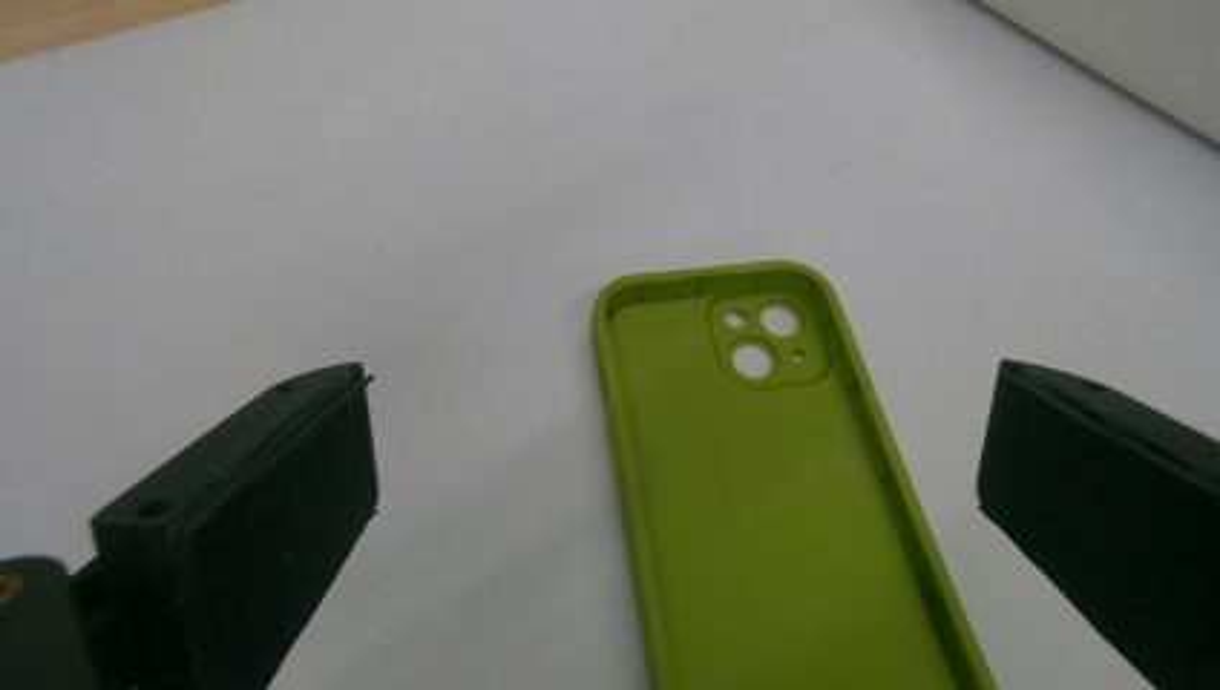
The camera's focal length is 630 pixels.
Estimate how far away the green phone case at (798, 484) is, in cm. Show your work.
Real size ~ 7.7 cm
Edges: (625, 513), (903, 467)
Apparent size = sqrt((903 - 625)**2 + (513 - 467)**2) = 282 px
Distance from the camera = focal length * real size / apparent size = 630 * 7.7 / 282 = 17.2 cm
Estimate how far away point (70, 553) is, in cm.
15.4
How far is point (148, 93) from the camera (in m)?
0.24
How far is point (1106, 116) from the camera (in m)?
0.26
